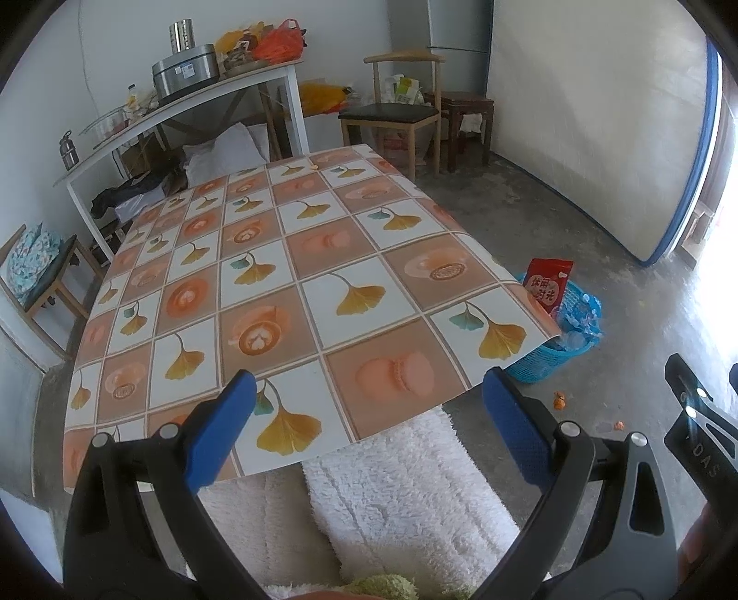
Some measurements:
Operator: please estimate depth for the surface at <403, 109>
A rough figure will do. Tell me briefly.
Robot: Close to 115 centimetres.
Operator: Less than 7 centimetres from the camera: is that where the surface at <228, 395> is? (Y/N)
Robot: N
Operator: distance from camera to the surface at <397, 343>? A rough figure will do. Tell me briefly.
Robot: 23 centimetres or so.
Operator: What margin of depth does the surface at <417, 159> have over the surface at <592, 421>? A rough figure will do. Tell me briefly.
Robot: About 101 centimetres.
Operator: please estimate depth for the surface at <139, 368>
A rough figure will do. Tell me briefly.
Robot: Depth: 23 centimetres.
